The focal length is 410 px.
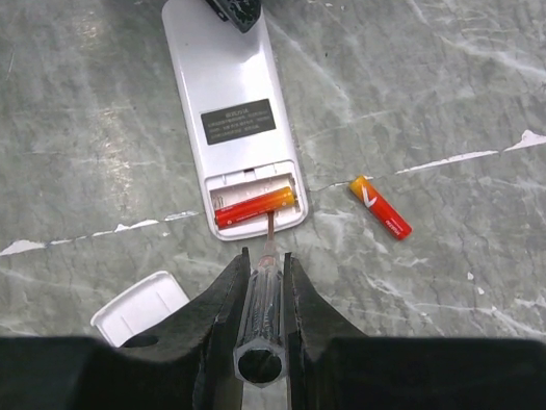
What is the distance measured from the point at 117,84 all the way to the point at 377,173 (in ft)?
0.51

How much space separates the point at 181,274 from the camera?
0.749ft

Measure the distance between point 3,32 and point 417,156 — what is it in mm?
246

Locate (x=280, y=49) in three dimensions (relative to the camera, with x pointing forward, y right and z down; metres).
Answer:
(0.239, 0.004, -0.090)

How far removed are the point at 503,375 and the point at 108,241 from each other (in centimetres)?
22.5

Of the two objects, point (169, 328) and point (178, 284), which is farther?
point (178, 284)

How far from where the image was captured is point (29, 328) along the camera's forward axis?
0.22m

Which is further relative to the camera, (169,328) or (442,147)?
(442,147)

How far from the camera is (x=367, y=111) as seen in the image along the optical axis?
239mm

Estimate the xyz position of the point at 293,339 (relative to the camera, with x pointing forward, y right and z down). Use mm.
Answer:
(77, 4, 26)

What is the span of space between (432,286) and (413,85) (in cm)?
11.9

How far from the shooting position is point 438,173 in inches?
9.41

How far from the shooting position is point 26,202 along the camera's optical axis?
0.745 feet

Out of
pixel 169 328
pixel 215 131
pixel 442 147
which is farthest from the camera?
pixel 442 147

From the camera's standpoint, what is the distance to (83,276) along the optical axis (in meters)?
0.23

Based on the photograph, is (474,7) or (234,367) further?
(474,7)

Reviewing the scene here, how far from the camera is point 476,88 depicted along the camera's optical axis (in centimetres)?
24.4

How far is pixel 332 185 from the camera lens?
23.6 centimetres

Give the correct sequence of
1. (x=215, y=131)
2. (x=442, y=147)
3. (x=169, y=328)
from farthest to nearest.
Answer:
(x=442, y=147)
(x=215, y=131)
(x=169, y=328)

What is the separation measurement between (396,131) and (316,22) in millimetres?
79

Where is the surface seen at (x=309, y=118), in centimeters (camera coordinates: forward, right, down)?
(23.8, 2.1, -5.0)

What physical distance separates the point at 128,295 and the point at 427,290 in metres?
0.17

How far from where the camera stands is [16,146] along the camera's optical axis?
0.751 feet
